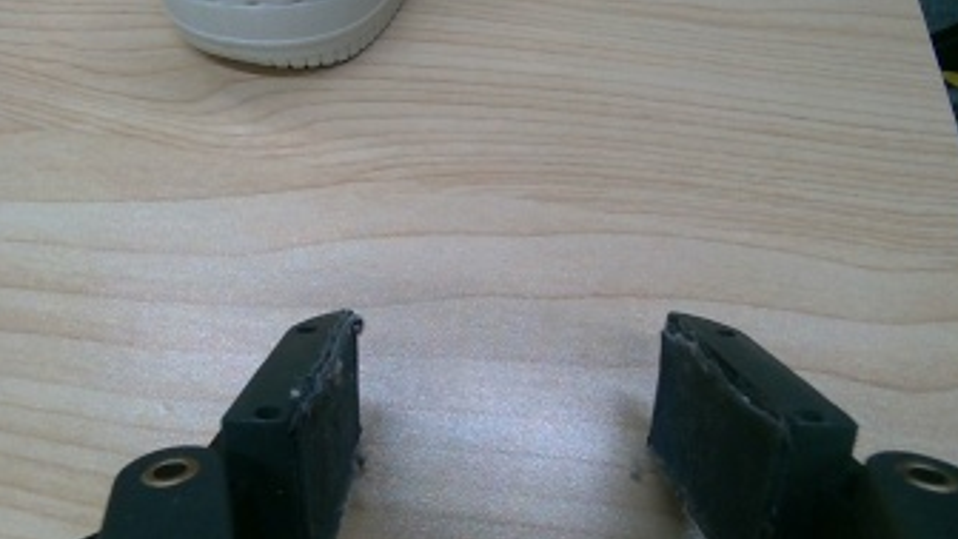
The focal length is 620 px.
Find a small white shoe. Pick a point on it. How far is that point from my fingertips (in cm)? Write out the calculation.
Where the fingertips would meet: pixel (507, 375), depth ~ 11.2 cm
Small white shoe: pixel (272, 32), depth ~ 14.7 cm
Forward = object depth - fingertip depth = 14.7 - 11.2 = 3.5 cm
Right of the fingertips ~ -5.3 cm
Down from the fingertips ~ -7.9 cm
Total distance = sqrt(forward**2 + right**2 + down**2) = sqrt(3.5**2 + (-5.3)**2 + (-7.9)**2) = 10.1 cm
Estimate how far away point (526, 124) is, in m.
0.149
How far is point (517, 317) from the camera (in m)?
0.122
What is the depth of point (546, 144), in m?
0.145
